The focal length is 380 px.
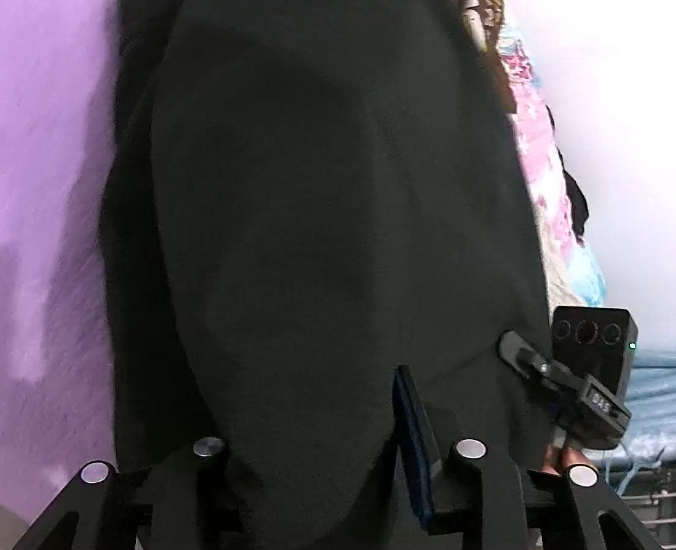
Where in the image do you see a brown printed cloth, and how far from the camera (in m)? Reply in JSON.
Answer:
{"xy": [485, 6], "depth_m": 0.711}

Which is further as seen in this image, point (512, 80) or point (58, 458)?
point (512, 80)

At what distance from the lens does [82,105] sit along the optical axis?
169mm

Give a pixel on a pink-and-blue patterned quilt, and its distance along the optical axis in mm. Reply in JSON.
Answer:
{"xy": [547, 160], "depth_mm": 1036}

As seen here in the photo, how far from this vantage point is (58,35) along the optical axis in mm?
151

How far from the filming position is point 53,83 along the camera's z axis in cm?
15.4

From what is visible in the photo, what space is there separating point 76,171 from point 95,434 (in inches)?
5.63

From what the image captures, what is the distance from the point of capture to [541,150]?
3.240 feet

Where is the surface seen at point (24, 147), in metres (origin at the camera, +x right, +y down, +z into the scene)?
(-0.168, -0.071, 0.145)

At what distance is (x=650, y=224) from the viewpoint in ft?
3.84

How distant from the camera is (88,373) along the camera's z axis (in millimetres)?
166

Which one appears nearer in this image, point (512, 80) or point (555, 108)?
point (512, 80)

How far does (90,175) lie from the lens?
17.3 centimetres

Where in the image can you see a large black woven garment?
(332, 184)

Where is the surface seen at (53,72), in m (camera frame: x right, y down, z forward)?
(-0.165, -0.121, 0.153)

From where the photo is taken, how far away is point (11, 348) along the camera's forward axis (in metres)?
0.14

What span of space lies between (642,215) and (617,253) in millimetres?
210

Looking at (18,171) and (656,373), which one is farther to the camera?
(656,373)

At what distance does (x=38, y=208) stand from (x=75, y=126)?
0.170 feet

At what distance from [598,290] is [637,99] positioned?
771mm
